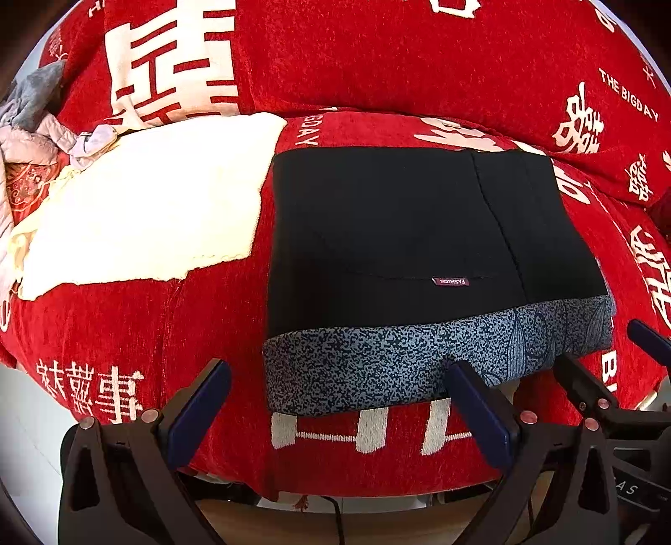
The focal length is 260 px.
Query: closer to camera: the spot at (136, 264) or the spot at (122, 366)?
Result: spot at (122, 366)
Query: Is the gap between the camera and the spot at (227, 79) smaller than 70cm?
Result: yes
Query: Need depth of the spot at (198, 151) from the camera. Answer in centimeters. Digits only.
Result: 30.7
